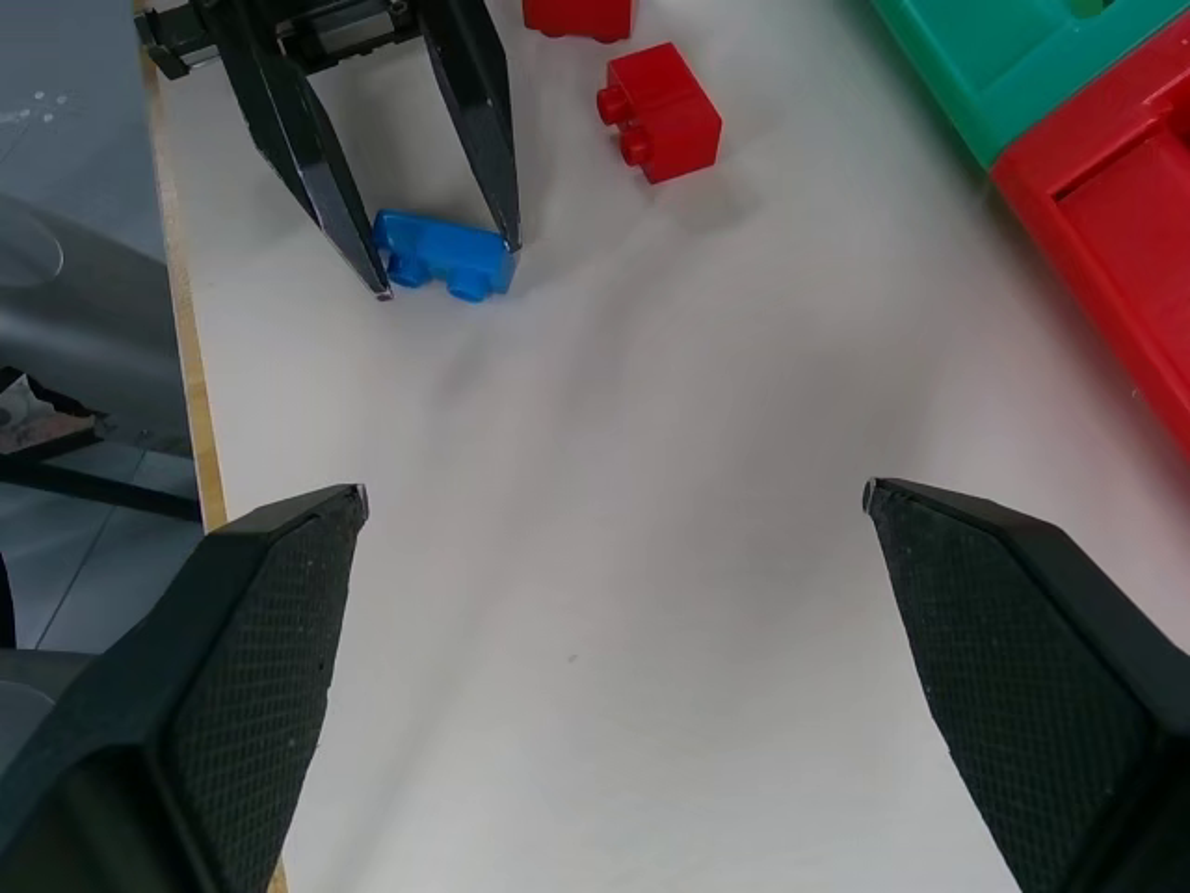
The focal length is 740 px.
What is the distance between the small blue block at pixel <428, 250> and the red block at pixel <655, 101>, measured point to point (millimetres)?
~71 millimetres
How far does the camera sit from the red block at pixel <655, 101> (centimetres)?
~18.9 centimetres
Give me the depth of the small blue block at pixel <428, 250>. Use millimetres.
~177 millimetres
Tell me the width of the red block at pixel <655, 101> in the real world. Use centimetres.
~2.4 centimetres
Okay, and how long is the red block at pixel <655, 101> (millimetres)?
~35 millimetres
